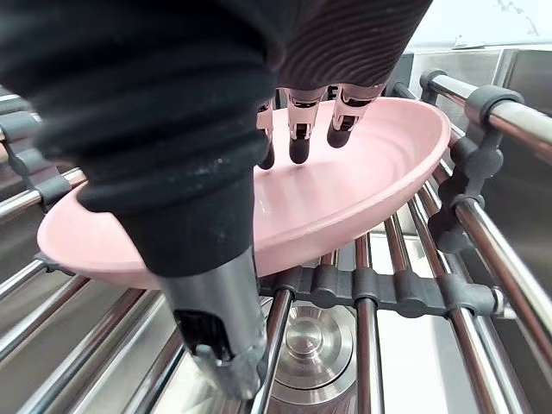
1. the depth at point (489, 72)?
344 mm.
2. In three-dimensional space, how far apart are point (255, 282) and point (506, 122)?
112 mm.
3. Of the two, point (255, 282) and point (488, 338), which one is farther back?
Point (488, 338).
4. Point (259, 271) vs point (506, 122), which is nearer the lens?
Point (259, 271).
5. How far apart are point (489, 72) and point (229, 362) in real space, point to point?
469 mm.
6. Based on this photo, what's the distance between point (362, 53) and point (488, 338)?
112 mm.
